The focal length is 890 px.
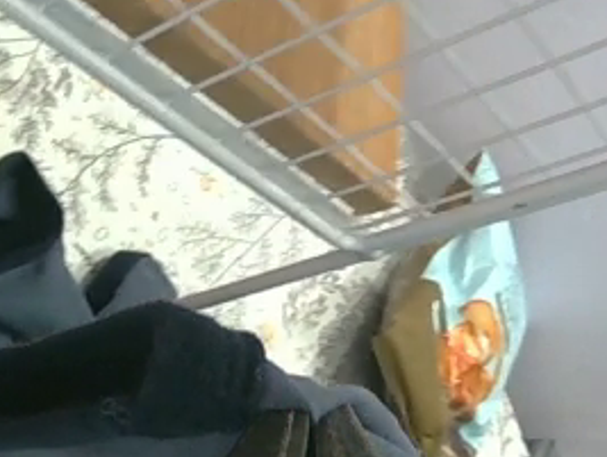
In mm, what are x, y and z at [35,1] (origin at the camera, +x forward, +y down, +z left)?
(130, -32, 38)

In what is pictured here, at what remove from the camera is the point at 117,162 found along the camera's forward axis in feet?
1.57

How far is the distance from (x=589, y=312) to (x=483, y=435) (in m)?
0.18

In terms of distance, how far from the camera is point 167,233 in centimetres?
49.5

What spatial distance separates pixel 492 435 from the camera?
776 mm

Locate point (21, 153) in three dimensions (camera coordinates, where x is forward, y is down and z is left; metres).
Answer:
(0.385, -0.032, 0.120)

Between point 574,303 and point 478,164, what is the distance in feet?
0.58

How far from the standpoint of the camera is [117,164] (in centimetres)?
47.7

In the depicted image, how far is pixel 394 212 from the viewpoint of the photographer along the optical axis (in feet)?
0.62

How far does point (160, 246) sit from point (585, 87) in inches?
16.33

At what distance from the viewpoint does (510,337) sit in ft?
2.36

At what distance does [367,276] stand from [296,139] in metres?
0.51

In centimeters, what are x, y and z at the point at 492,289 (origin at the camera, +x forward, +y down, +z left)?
(68.0, 4.7, -14.5)

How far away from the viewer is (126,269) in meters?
0.43

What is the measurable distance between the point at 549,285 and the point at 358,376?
0.27 m

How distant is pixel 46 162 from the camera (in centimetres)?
43.6

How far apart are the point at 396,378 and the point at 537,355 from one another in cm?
32.4

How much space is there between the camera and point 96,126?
1.548 feet
